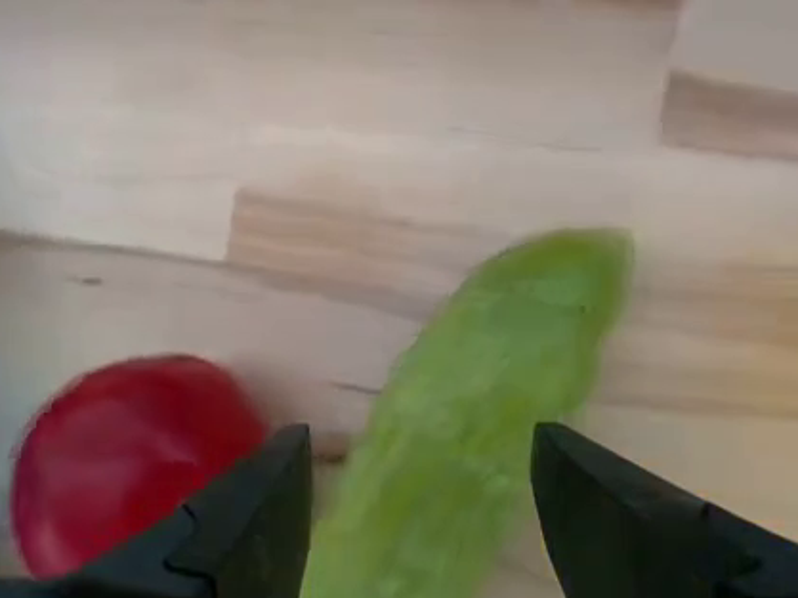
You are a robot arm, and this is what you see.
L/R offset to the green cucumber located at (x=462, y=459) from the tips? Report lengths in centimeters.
right by 1.4 centimeters
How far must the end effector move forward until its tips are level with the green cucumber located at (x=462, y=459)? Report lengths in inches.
1.3 inches
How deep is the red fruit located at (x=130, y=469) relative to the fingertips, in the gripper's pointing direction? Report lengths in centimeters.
3.1 centimeters
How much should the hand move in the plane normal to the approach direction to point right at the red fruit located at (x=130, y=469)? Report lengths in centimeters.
left by 6.4 centimeters and down by 2.3 centimeters
